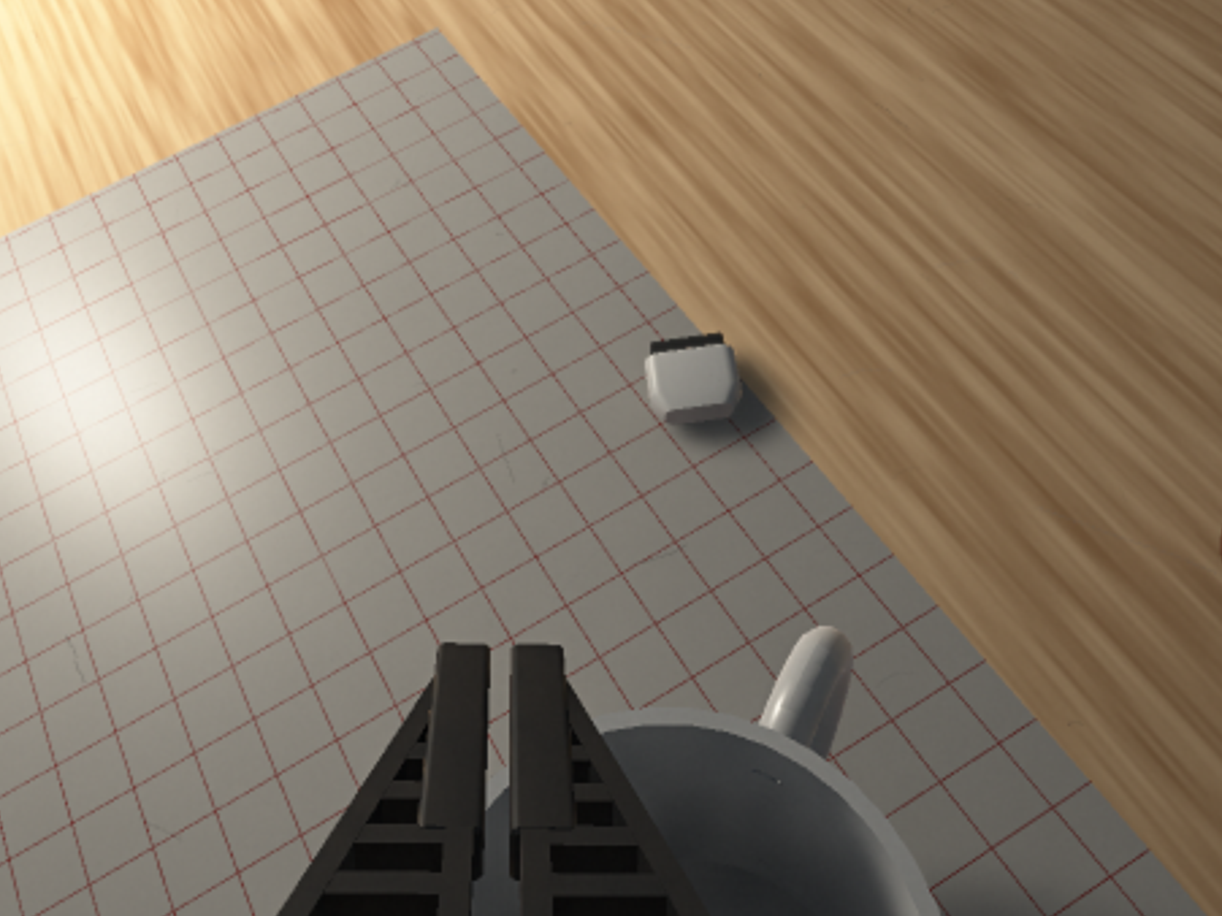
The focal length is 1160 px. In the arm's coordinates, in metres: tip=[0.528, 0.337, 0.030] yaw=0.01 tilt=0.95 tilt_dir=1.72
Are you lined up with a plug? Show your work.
Plug: at (692, 378)
Where the gripper would land if lowered vertically: (542, 753)
Gap right in the picture ≈ 0.032 m
Gap up in the picture ≈ 0.139 m
Picture right, in the arm's axes = (cos(yaw), sin(yaw)) = (cos(0.01), sin(0.01)) = (1.000, 0.010)
Picture up, in the arm's axes = (-sin(yaw), cos(yaw)) = (-0.010, 1.000)
Move = gap right × picture right + gap up × picture up = 0.032 × (1.000, 0.010) + 0.139 × (-0.010, 1.000) = (0.031, 0.139) m
Target = tip + move = (0.528, 0.337) + (0.031, 0.139) = (0.559, 0.476) m
Distance to move = √(0.031² + 0.139²) = 0.142 m
Lined up (within 0.02 m)? 0.142 ≥ 0.02, so no
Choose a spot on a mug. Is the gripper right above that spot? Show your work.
Mug: at (760, 865)
Where the gripper would land if lowered vertically: (542, 753)
Gap right in the picture ≈ 0.037 m
Gap up in the picture ≈ 0.001 m
Picture right, in the arm's axes = (cos(yaw), sin(yaw)) = (cos(0.01), sin(0.01)) = (1.000, 0.010)
Picture up, in the arm's axes = (-sin(yaw), cos(yaw)) = (-0.010, 1.000)
Move = gap right × picture right + gap up × picture up = 0.037 × (1.000, 0.010) + 0.001 × (-0.010, 1.000) = (0.037, 0.001) m
Target = tip + move = (0.528, 0.337) + (0.037, 0.001) = (0.565, 0.338) m
Distance to move = √(0.037² + 0.001²) = 0.037 m
Lined up (within 0.02 m)? 0.037 ≥ 0.02, so no
